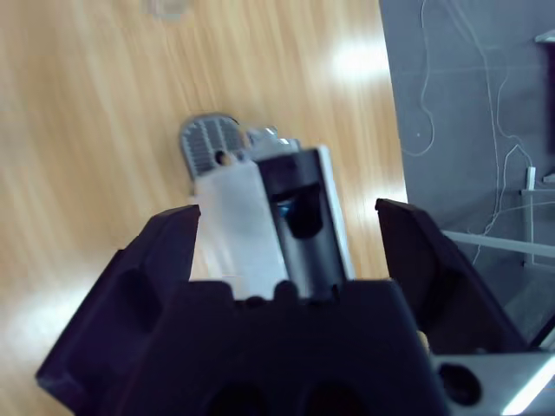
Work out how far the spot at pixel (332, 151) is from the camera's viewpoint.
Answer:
Roughly 44.7 cm from the viewpoint.
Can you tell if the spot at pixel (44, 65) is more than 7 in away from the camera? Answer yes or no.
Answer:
yes
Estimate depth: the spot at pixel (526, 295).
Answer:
The spot at pixel (526, 295) sits about 254.6 cm away.
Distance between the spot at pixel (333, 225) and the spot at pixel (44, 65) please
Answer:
Around 35.2 cm, point to point.
